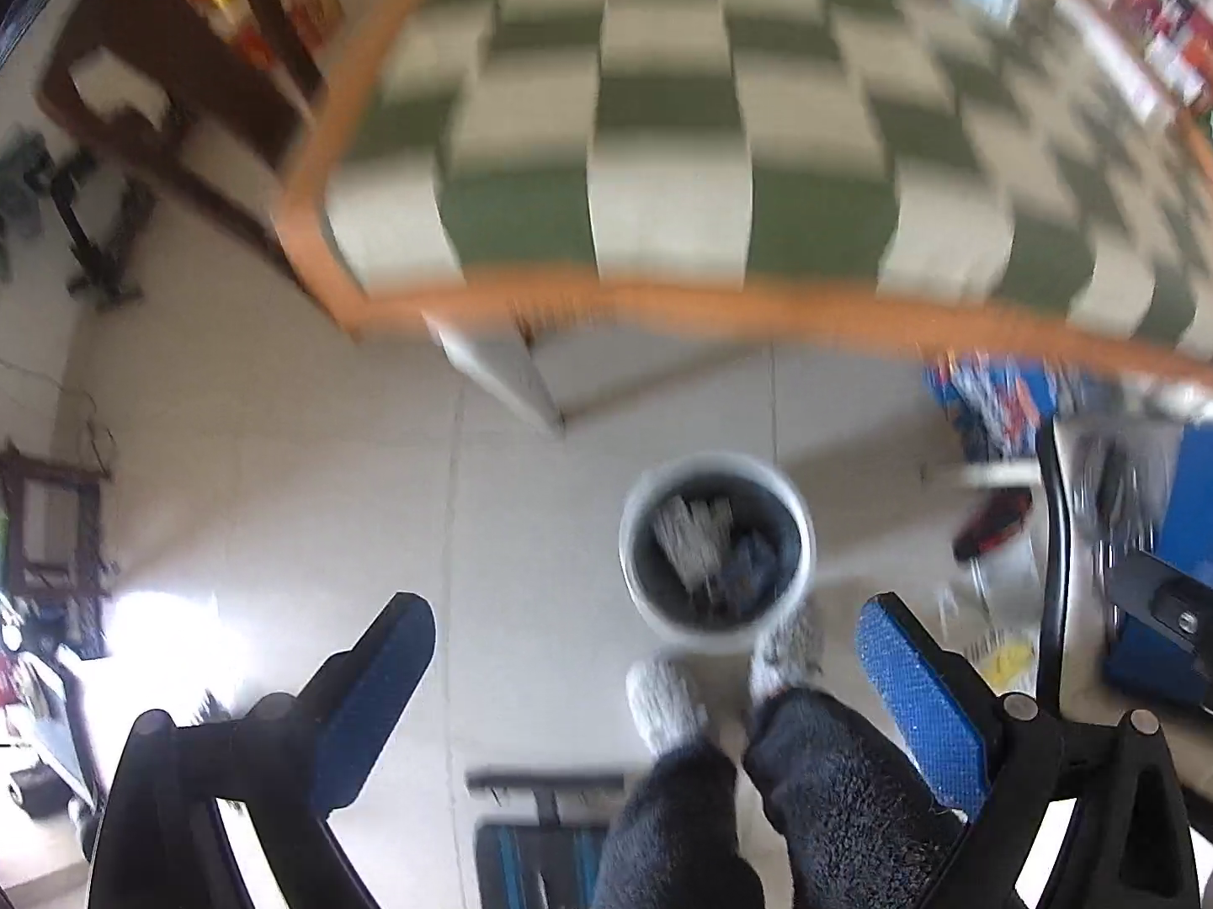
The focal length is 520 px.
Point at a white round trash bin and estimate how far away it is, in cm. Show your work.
Pixel: (767, 503)
Edge pixels: (627, 584), (811, 522)
Size in the image = sqrt((811 - 627)^2 + (584 - 522)^2) = 194 px
Physical size ≈ 25.1 cm
Depth = focal length * physical size / size in the image = 520 * 25.1 / 194 = 67.3 cm
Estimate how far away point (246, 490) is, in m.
0.926
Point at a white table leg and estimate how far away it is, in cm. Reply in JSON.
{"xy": [501, 363], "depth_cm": 54.8}
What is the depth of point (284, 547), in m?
0.904
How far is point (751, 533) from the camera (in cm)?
77.1
